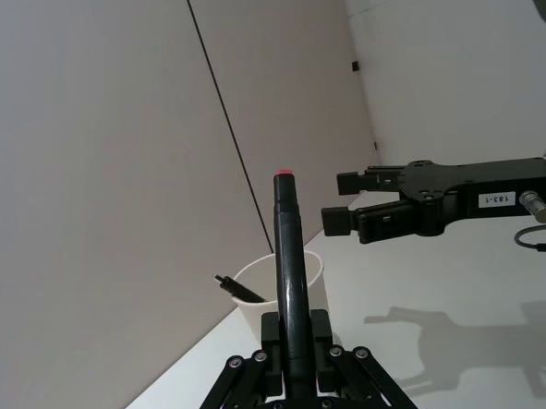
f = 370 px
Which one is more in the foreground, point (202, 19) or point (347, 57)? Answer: point (202, 19)
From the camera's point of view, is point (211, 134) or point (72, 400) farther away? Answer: point (211, 134)
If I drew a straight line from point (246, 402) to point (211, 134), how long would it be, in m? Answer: 0.39
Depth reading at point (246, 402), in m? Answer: 0.13
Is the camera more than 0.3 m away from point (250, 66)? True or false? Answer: true
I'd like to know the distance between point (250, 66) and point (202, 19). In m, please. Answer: 0.09
